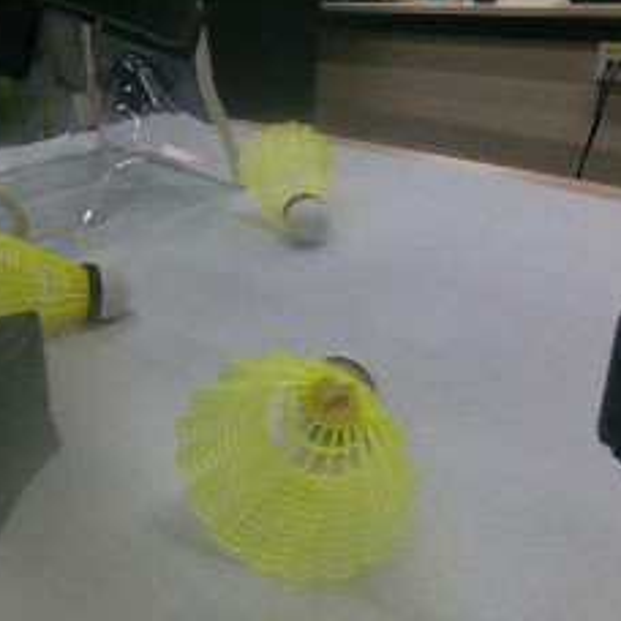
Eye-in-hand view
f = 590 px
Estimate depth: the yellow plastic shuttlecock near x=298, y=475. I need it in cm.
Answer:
18.6 centimeters
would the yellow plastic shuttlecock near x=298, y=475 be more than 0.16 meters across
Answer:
no
